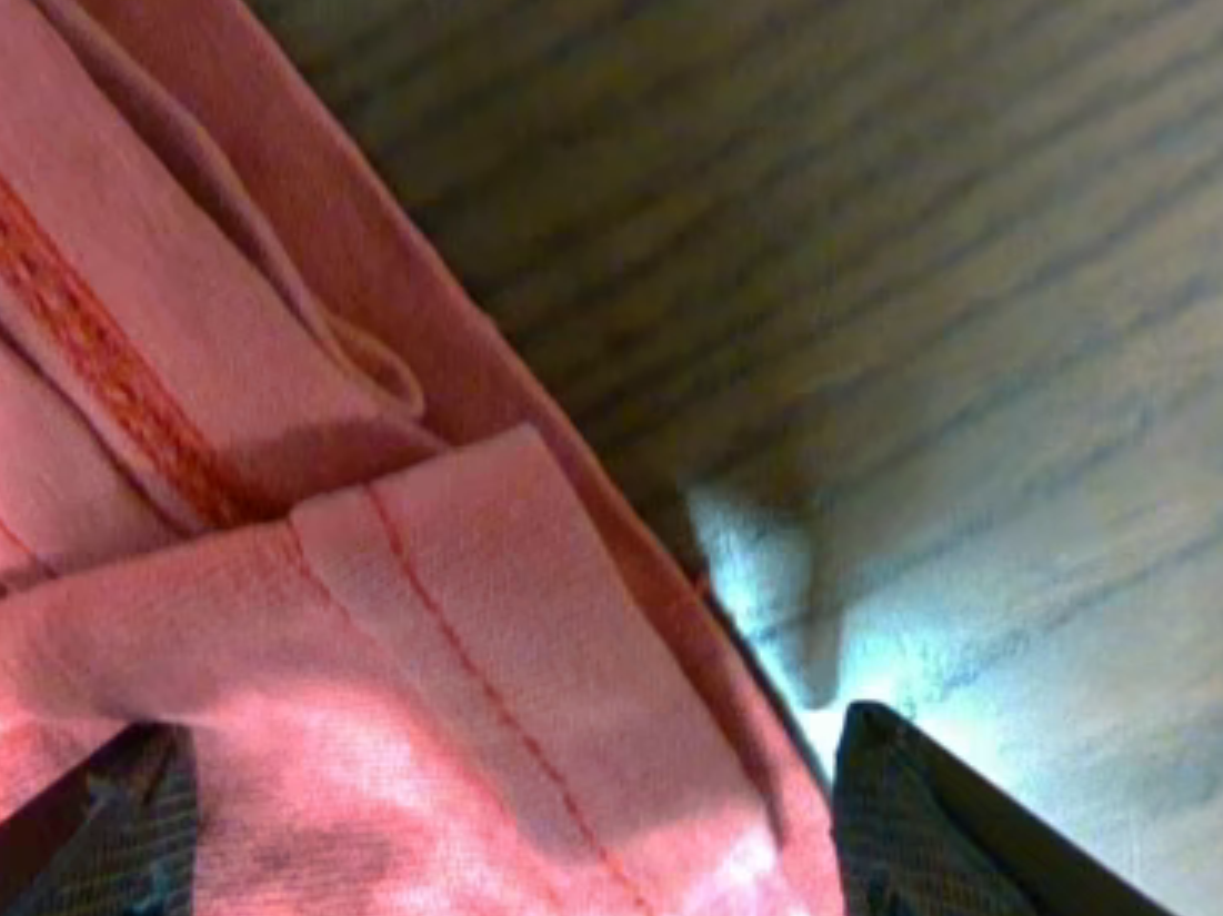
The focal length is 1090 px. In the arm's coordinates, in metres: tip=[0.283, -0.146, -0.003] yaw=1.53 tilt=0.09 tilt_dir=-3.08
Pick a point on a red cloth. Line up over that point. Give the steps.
Red cloth: at (74, 467)
Going straight down, the gripper lands at: (504, 798)
Error right in the picture: about -0.035 m
Error up in the picture: about 0.030 m
Picture right, in the arm's axes = (cos(yaw), sin(yaw)) = (cos(1.53), sin(1.53)) = (0.041, 0.999)
Picture up, in the arm's axes = (-sin(yaw), cos(yaw)) = (-0.999, 0.041)
Move = error right * picture right + error up * picture up = -0.035 * (0.041, 0.999) + 0.030 * (-0.999, 0.041) = (-0.031, -0.034) m
New position = tip + move = (0.283, -0.146) + (-0.031, -0.034) = (0.252, -0.180) m
Distance to move = sqrt((-0.031)^2 + (-0.034)^2) = 0.046 m
Lined up already (within 0.02 m)? 0.046 >= 0.02, so no
